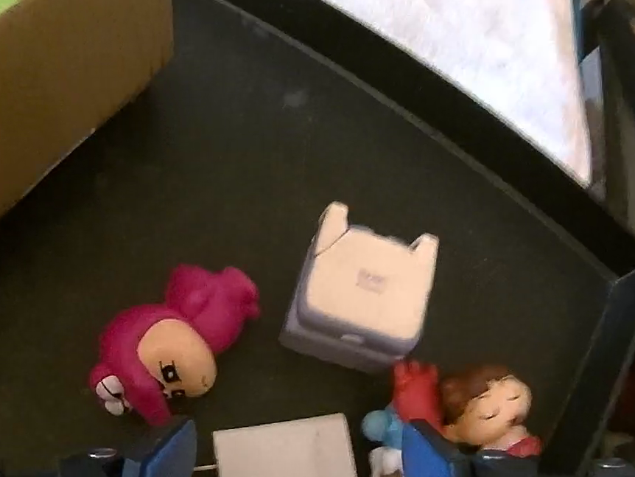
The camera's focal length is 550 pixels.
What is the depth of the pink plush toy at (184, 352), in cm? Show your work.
True size: about 3.3 cm
Edges: (146, 304), (212, 386)
Size in pixels = sqrt((212 - 146)^2 + (386 - 304)^2) = 105 px
Depth = focal length * true size / size in pixels = 550 * 3.3 / 105 = 17.3 cm
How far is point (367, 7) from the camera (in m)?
0.268
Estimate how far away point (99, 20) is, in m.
0.154
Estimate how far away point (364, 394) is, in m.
0.198
